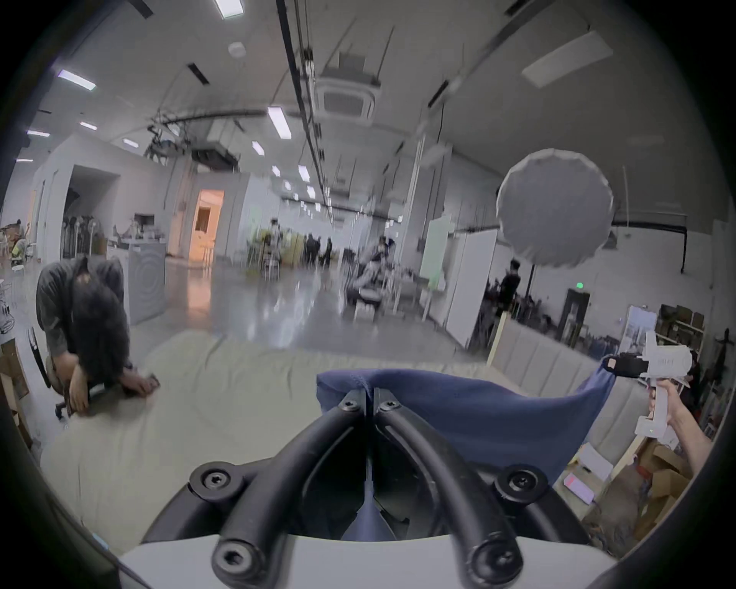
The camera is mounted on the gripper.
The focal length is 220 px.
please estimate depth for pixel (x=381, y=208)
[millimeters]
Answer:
Roughly 7365 mm.
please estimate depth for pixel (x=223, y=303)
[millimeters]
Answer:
Roughly 2908 mm.
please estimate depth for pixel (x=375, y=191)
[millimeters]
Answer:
Roughly 7477 mm.
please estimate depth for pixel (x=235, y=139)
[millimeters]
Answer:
Roughly 4957 mm.
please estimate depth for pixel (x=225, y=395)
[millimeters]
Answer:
Roughly 625 mm.
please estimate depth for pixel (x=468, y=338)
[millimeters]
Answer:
Roughly 2943 mm.
